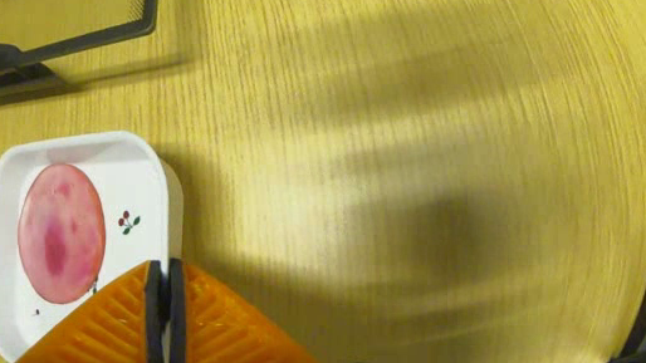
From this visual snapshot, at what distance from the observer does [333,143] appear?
17.1cm

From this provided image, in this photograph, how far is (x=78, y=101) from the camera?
0.187m

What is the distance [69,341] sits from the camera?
0.284 feet

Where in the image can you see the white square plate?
(135, 176)

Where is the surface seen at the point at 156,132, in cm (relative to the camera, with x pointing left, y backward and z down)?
(7.9, -18.1, -2.6)

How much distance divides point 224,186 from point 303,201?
1.43 inches

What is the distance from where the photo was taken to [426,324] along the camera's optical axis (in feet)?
0.539

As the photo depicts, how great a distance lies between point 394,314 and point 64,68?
231 millimetres

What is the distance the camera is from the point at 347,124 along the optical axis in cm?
17.1

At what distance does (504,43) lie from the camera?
0.539ft

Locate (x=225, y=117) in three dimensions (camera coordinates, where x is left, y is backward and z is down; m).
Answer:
(0.044, -0.177, -0.033)

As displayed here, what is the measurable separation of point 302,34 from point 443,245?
12.4cm

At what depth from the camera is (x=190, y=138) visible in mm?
179

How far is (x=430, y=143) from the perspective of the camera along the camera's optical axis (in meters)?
0.167

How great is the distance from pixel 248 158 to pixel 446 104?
0.298 feet
